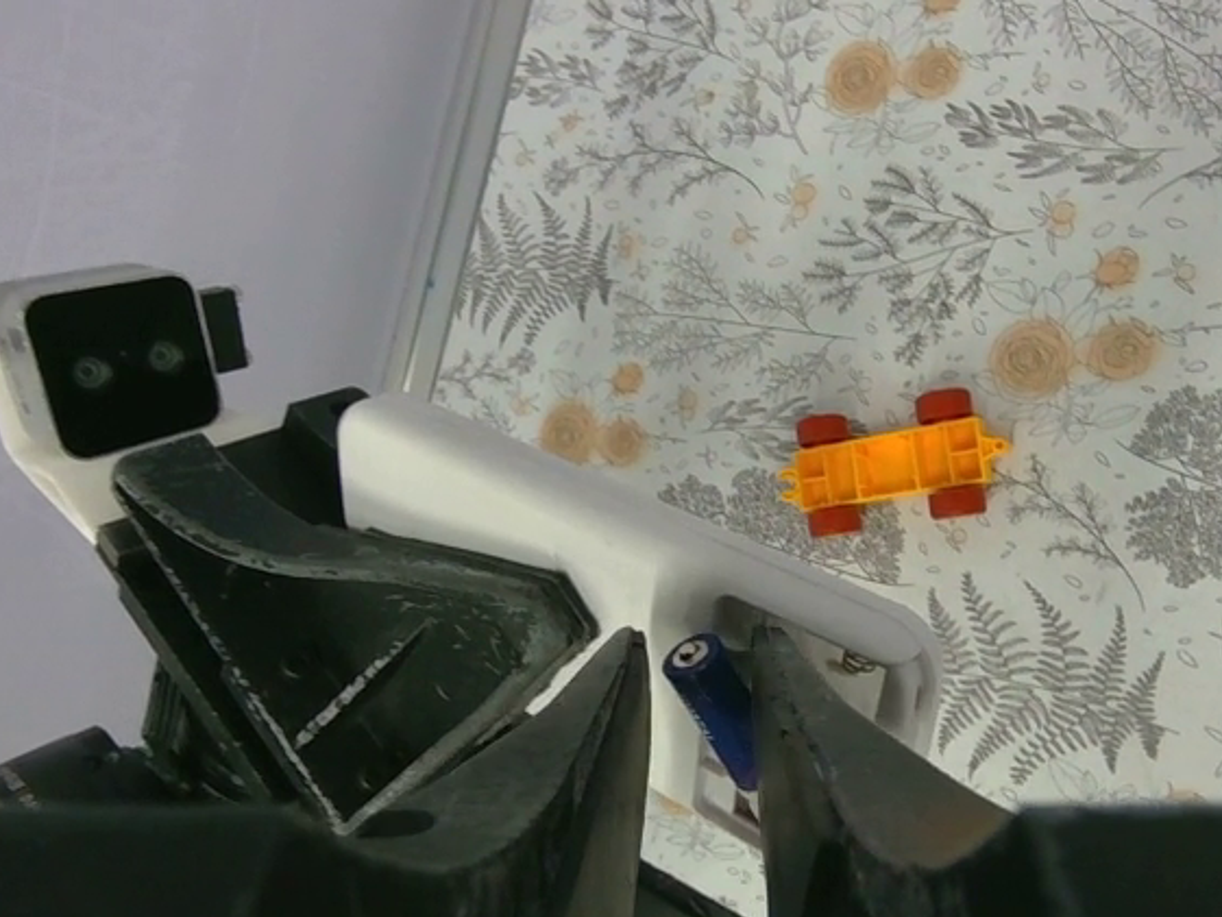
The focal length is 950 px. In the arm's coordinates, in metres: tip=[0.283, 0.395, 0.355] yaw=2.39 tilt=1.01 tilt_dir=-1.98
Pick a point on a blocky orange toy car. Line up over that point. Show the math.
Blocky orange toy car: at (929, 458)
Going straight down, the gripper lands at: (717, 646)
Error right in the image ≈ -0.054 m, after correcting for the viewing angle (in raw pixels, the point is right of the landing spot)
Error up in the image ≈ 0.070 m
Image right, in the arm's axes = (cos(yaw), sin(yaw)) = (cos(2.39), sin(2.39)) = (-0.731, 0.683)
Image up, in the arm's axes = (-sin(yaw), cos(yaw)) = (-0.683, -0.731)
Move = error right × image right + error up × image up = -0.054 × (-0.731, 0.683) + 0.070 × (-0.683, -0.731) = (-0.008, -0.088) m
Target = tip + move = (0.283, 0.395) + (-0.008, -0.088) = (0.275, 0.307) m
Distance to move = √((-0.008)² + (-0.088)²) = 0.088 m
Lined up to begin with (within 0.02 m)? 0.088 ≥ 0.02, so no
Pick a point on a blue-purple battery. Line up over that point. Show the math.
Blue-purple battery: at (698, 665)
Going straight down, the gripper lands at: (717, 646)
Error right in the image ≈ 0.006 m, after correcting for the viewing angle (in raw pixels, the point is left of the landing spot)
Error up in the image ≈ -0.002 m
Image right, in the arm's axes = (cos(yaw), sin(yaw)) = (cos(2.39), sin(2.39)) = (-0.731, 0.683)
Image up, in the arm's axes = (-sin(yaw), cos(yaw)) = (-0.683, -0.731)
Move = error right × image right + error up × image up = 0.006 × (-0.731, 0.683) + (-0.002) × (-0.683, -0.731) = (-0.003, 0.006) m
Target = tip + move = (0.283, 0.395) + (-0.003, 0.006) = (0.280, 0.401) m
Distance to move = √((-0.003)² + 0.006²) = 0.007 m
Lined up to begin with (within 0.02 m)? 0.007 < 0.02, so yes
